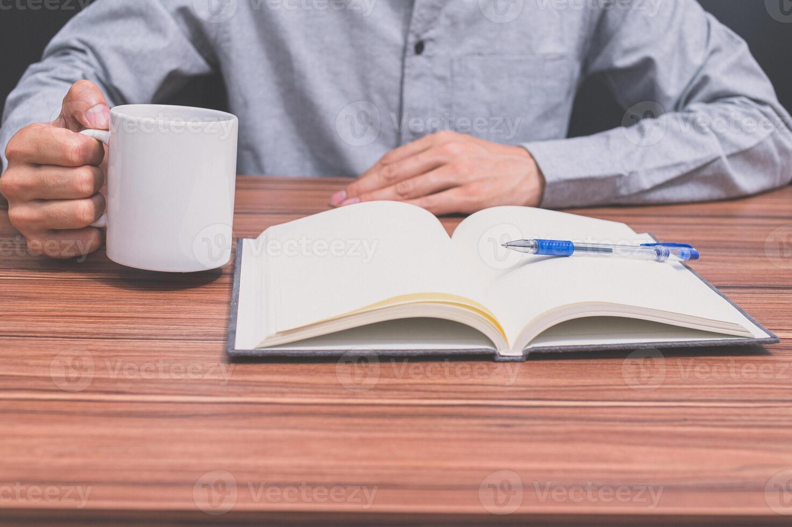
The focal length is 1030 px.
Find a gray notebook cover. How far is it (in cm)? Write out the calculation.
Pixel: (476, 353)
Endpoints: (230, 329), (777, 341)
Size in pixels = √((777 − 230)² + (341 − 329)²) = 547 px
True size ≈ 29.3 cm
Depth = focal length × true size / size in pixels = 1030 × 29.3 / 547 = 55.2 cm
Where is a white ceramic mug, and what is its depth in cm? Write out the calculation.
Pixel: (169, 187)
Endpoints: (168, 106), (171, 271)
Size in pixels = √((171 − 168)² + (271 − 106)²) = 165 px
True size ≈ 9.7 cm
Depth = focal length × true size / size in pixels = 1030 × 9.7 / 165 = 60.6 cm
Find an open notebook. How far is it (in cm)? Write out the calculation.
Pixel: (462, 289)
Endpoints: (236, 277), (775, 336)
Size in pixels = √((775 − 236)² + (336 − 277)²) = 542 px
True size ≈ 30.9 cm
Depth = focal length × true size / size in pixels = 1030 × 30.9 / 542 = 58.7 cm
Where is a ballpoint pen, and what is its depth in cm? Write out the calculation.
Pixel: (604, 249)
Endpoints: (503, 246), (698, 254)
Size in pixels = √((698 − 503)² + (254 − 246)²) = 195 px
True size ≈ 12.1 cm
Depth = focal length × true size / size in pixels = 1030 × 12.1 / 195 = 63.9 cm
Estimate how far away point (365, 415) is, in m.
0.509
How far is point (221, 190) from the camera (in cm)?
61.6
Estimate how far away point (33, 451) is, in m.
0.471
